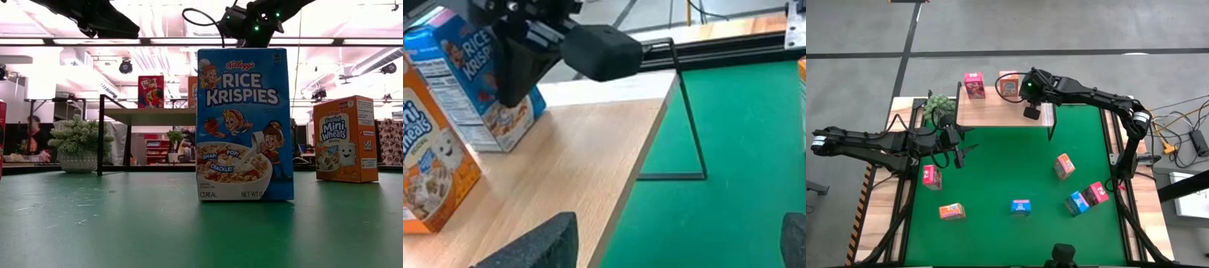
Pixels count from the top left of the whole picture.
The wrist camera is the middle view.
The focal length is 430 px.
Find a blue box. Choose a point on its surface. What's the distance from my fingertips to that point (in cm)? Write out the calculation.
Where the fingertips would meet: pixel (681, 230), depth ≈ 11.0 cm
Blue box: pixel (474, 81), depth ≈ 36.0 cm
Ahead = object depth - fingertip depth = 36.0 - 11.0 = 25.0 cm
Right of the fingertips ≈ -15.1 cm
Down from the fingertips ≈ -8.2 cm
Straight-line distance = sqrt(ahead^2 + right^2 + down^2) = sqrt(25.0^2 + (-15.1)^2 + (-8.2)^2) = 30.3 cm
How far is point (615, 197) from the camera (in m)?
0.304
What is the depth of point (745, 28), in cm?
76.1
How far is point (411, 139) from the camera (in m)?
0.310
